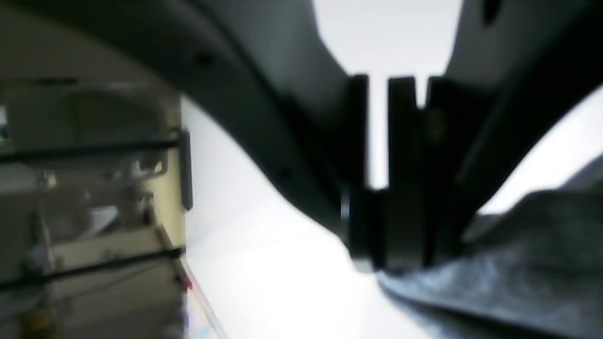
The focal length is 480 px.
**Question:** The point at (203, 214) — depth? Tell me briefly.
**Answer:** The range from the camera to the point at (203, 214) is 904 millimetres.

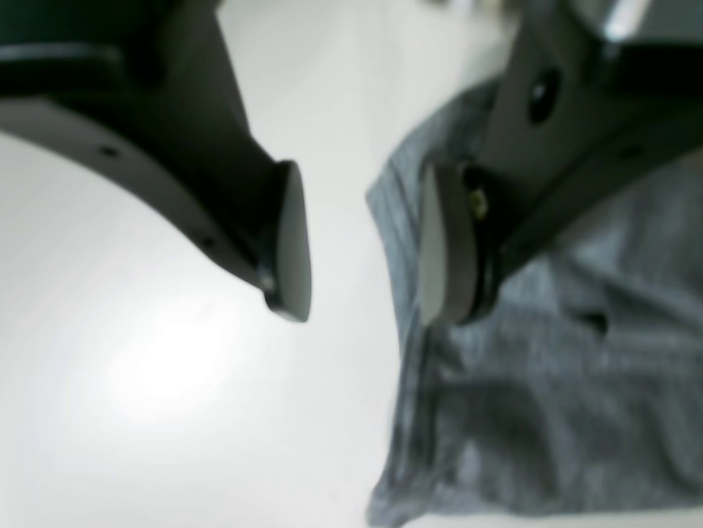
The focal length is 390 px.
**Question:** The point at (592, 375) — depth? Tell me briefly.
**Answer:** The range from the camera to the point at (592, 375) is 182 millimetres.

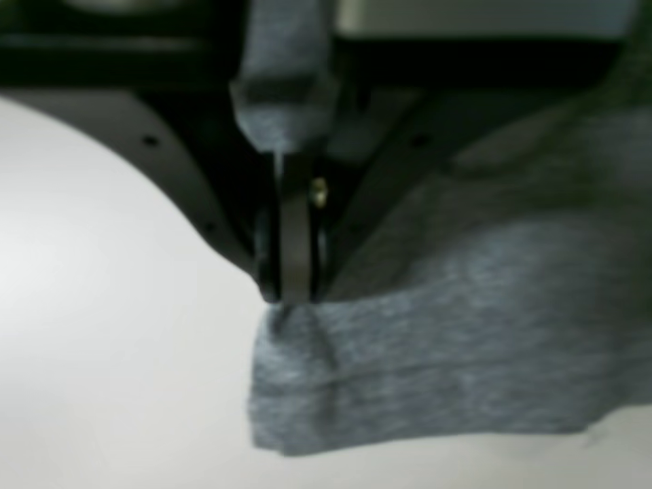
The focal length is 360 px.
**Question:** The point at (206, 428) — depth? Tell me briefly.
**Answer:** The range from the camera to the point at (206, 428) is 115 millimetres.

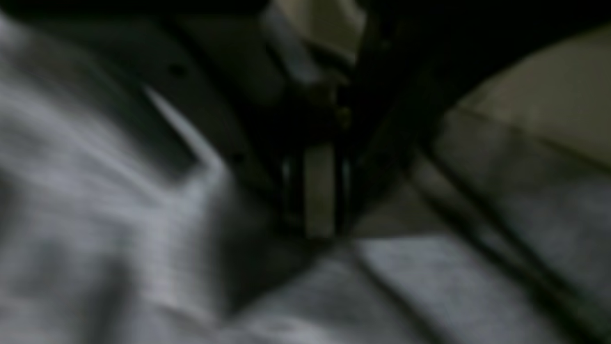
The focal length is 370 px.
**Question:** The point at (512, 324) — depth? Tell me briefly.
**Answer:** The range from the camera to the point at (512, 324) is 116 millimetres.

